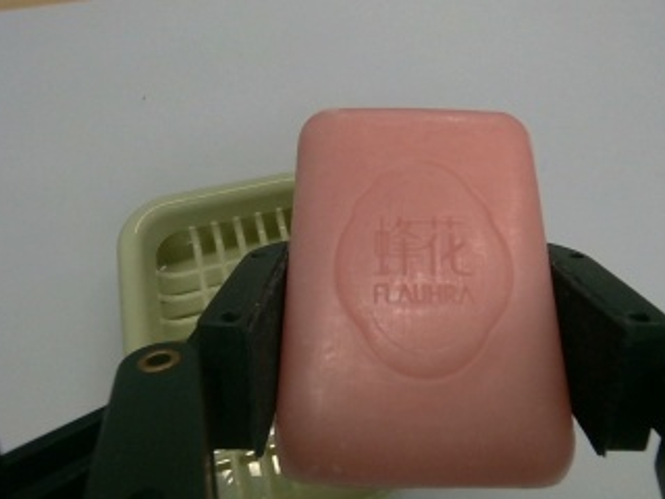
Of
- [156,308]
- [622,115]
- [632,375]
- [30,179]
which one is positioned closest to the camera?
[632,375]

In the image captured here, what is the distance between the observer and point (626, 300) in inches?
2.64

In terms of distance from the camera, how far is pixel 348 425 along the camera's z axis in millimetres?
68

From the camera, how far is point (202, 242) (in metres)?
0.186

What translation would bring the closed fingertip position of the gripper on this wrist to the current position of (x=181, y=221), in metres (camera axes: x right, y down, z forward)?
(-0.076, -0.018, 0.068)

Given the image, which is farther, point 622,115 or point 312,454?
point 622,115

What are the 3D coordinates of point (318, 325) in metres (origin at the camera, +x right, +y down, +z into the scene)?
(-0.002, 0.012, 0.073)

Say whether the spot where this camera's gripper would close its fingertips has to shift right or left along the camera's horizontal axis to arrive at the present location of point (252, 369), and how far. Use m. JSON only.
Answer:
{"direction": "left", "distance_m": 0.029}

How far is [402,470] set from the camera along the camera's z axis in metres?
0.067

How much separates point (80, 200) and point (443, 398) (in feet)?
0.664

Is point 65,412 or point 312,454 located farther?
point 65,412

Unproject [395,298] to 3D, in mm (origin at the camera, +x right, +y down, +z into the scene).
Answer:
(10, 8, 73)

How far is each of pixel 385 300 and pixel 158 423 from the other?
0.120ft

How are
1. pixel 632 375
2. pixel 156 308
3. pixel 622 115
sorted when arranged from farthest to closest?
pixel 622 115 → pixel 156 308 → pixel 632 375

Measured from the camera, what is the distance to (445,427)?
0.067 m

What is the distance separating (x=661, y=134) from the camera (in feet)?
0.806

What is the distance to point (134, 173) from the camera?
222mm

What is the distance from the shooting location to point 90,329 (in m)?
0.186

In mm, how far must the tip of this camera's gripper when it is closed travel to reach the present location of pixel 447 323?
42

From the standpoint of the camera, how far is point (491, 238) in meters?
0.076

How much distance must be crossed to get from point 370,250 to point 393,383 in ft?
0.071

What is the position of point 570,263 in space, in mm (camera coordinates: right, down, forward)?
(44, 3, 81)

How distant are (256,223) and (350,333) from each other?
12.5 cm

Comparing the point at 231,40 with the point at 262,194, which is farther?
the point at 231,40

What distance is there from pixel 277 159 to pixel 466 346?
176 millimetres

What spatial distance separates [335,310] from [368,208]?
1.9cm

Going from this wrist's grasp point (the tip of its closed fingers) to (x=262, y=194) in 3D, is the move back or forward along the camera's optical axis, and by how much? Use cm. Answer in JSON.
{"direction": "forward", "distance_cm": 7.2}
